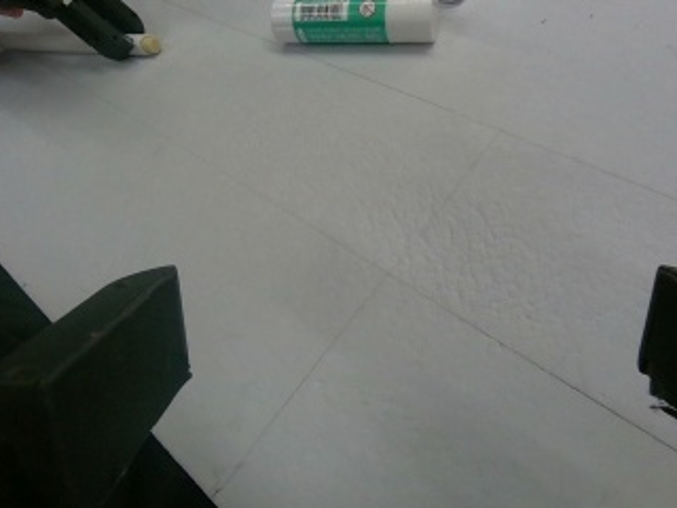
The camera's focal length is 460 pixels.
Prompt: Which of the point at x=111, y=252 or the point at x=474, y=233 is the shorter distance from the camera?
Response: Pretty sure it's the point at x=474, y=233.

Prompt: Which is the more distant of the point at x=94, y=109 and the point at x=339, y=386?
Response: The point at x=94, y=109 is further.

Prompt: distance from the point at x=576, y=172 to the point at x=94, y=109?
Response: Around 0.290 m, point to point.

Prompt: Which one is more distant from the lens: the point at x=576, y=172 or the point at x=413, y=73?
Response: The farther one is the point at x=413, y=73.

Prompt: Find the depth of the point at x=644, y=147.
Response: 0.197 m, roughly.

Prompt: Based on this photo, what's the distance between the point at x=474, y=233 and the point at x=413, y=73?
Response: approx 0.110 m

